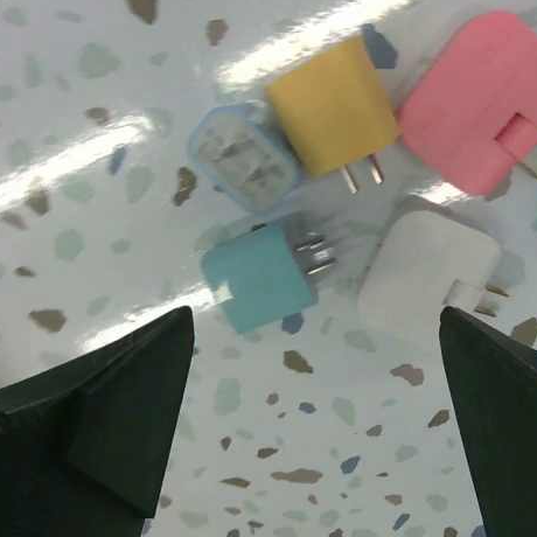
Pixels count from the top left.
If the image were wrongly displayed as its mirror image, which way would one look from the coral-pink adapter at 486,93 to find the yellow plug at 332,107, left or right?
right
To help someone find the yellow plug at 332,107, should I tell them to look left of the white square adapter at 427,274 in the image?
yes
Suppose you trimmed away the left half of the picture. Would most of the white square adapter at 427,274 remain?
yes
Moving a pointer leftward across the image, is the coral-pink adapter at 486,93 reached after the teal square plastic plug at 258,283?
no
